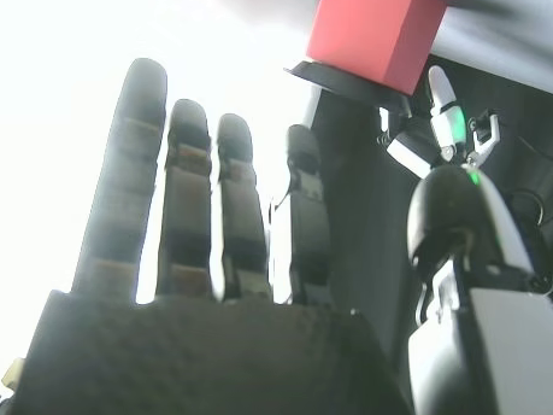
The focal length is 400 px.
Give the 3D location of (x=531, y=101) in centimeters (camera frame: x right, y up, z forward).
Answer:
(62.3, 26.0, 95.8)

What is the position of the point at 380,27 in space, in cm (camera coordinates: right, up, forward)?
(11.8, 20.3, 47.3)

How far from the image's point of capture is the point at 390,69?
1.538 ft

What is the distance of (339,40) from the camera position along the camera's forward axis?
0.51m

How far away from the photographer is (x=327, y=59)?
0.52 metres

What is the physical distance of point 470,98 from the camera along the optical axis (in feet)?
3.44

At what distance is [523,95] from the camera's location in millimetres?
969

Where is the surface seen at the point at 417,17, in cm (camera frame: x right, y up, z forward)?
(16.3, 21.8, 47.6)

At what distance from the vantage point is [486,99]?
1024 mm

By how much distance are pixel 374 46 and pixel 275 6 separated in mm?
355

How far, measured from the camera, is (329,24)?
0.52 metres

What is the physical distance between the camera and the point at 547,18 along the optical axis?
42.1cm

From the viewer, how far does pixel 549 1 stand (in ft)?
1.21
